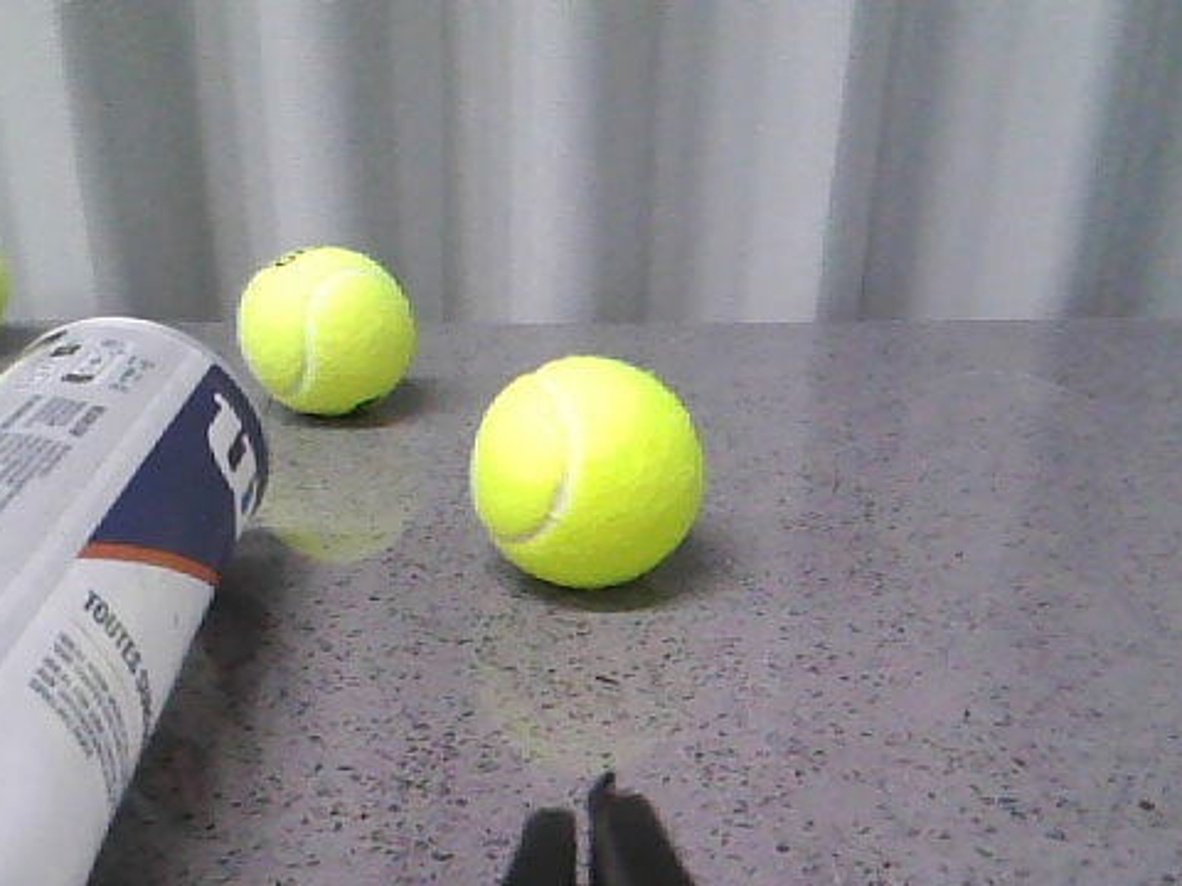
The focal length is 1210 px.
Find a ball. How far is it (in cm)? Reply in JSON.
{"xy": [589, 473], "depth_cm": 31.8}
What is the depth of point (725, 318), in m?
0.656
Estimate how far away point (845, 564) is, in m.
0.369
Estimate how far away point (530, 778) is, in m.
0.266
